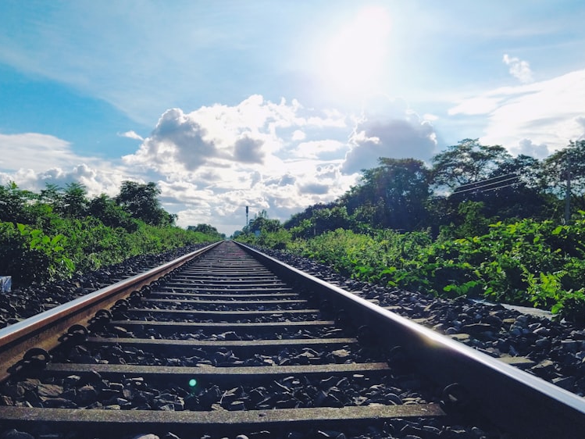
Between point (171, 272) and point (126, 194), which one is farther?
point (126, 194)

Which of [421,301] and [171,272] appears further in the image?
[171,272]

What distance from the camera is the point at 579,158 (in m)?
36.0

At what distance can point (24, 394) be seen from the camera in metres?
1.85

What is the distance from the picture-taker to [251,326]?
127 inches

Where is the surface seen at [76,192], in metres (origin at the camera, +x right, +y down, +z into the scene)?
(-6.97, -0.87, 13.66)

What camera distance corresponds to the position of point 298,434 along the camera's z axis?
1.61 meters

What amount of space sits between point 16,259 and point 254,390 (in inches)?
196

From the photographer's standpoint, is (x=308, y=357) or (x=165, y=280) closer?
(x=308, y=357)

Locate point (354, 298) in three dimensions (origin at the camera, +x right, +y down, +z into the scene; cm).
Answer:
(50, 64, 349)

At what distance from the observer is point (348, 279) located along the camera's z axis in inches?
248

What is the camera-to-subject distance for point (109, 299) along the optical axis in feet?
12.2

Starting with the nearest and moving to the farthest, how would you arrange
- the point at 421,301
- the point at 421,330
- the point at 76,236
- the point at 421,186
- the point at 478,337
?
the point at 421,330 → the point at 478,337 → the point at 421,301 → the point at 76,236 → the point at 421,186

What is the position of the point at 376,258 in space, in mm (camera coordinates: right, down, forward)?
(1552, 739, 8140)

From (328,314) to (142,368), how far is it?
1.98 meters

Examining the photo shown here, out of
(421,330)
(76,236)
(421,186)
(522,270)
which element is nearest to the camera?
(421,330)

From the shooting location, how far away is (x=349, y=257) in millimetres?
9038

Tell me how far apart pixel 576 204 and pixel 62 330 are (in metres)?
40.8

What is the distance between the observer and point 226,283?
6.12 meters

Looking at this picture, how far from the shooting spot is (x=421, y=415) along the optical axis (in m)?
1.75

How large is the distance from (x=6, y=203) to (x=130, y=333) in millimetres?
6236

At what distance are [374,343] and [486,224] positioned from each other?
23.8 feet

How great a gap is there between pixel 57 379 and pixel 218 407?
867 mm
